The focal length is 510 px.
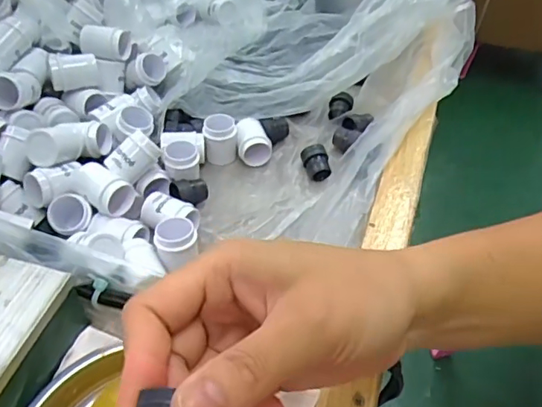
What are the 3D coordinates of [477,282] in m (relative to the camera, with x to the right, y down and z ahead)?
(0.095, 0.036, 0.234)

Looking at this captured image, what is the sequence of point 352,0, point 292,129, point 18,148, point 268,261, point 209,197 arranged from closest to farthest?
point 268,261 → point 18,148 → point 209,197 → point 292,129 → point 352,0

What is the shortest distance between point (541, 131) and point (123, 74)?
4.555 ft

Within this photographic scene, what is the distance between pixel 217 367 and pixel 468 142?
1.32 m

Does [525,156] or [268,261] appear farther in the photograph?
[525,156]

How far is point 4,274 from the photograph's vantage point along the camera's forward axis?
275mm

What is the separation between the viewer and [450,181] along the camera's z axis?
1341mm

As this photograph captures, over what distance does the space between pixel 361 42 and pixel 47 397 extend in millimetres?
347

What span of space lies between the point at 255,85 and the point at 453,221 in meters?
1.05

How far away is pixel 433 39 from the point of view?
49.9 centimetres

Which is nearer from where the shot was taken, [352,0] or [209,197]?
[209,197]

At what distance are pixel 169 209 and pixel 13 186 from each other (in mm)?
105

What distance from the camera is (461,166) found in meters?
1.34

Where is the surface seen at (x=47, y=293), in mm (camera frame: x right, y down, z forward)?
(-117, 47, 268)

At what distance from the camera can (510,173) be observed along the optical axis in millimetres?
1421

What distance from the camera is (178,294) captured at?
0.19 metres

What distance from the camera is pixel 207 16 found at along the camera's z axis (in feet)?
1.67

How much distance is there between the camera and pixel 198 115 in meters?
0.43

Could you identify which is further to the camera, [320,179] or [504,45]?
[504,45]

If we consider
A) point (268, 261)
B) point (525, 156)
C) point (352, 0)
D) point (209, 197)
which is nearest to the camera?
point (268, 261)

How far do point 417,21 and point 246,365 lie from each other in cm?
38.7

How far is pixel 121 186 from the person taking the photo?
333mm

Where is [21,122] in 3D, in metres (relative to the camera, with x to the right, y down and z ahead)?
(-0.178, -0.058, 0.367)
